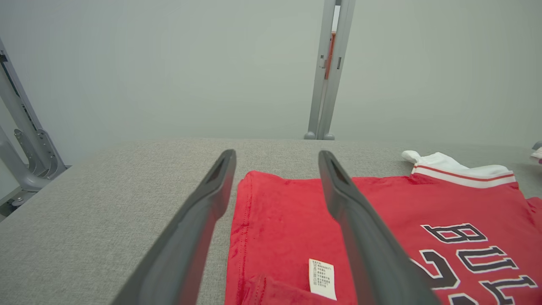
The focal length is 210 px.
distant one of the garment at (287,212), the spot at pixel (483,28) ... spot at pixel (483,28)
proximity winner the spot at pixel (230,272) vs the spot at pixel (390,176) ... spot at pixel (230,272)
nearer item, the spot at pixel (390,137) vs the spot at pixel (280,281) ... spot at pixel (280,281)
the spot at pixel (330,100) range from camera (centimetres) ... 69.3
